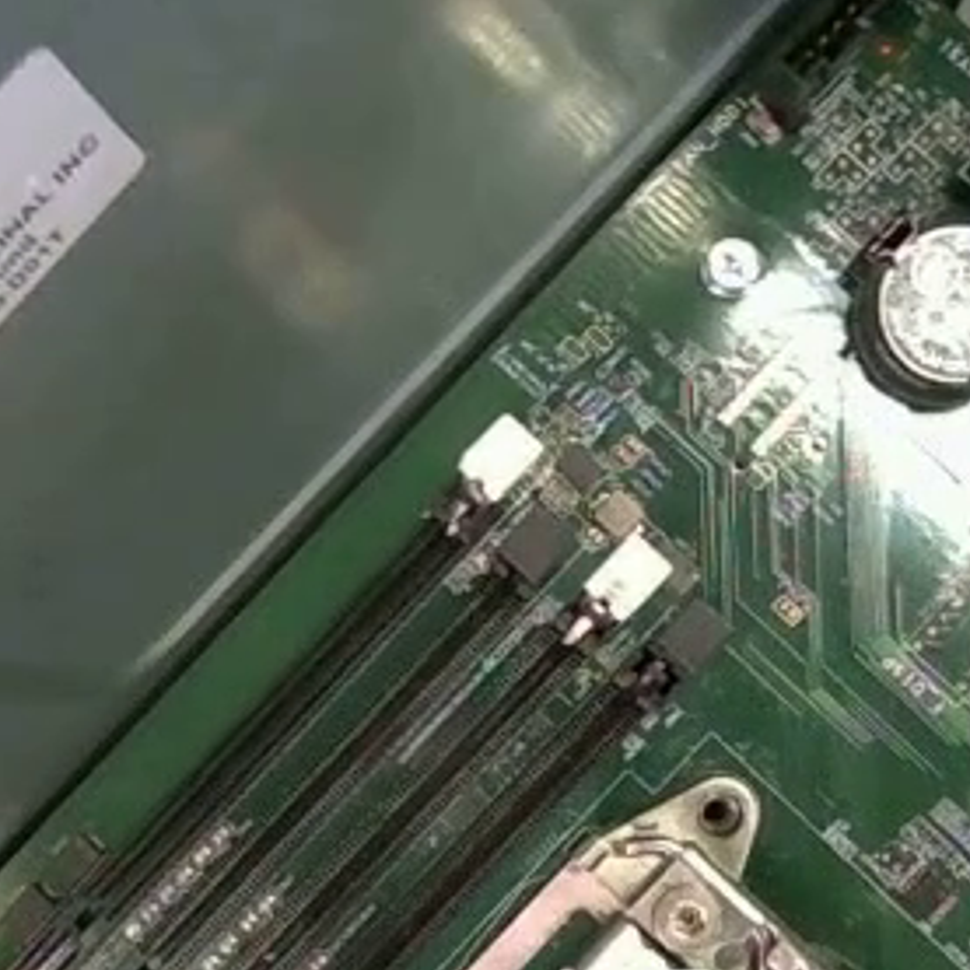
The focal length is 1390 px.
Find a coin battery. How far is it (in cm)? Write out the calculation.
Location: (961, 295)
Endpoints: (945, 222), (945, 407)
Apparent size = 407 - 222 = 185 px
Physical size ~ 2.3 cm
Distance from the camera = focal length * physical size / apparent size = 1390 * 2.3 / 185 = 17.3 cm
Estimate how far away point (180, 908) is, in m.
0.177
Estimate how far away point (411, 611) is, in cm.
17.6
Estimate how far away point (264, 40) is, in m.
0.081
